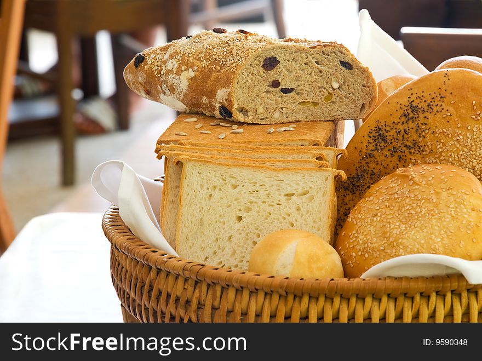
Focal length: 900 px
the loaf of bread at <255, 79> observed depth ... 62 cm.
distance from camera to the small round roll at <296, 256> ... 50 cm.
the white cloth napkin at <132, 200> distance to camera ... 54 cm.
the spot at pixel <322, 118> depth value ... 63 cm.
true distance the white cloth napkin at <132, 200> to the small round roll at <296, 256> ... 11 cm.
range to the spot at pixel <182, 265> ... 49 cm.
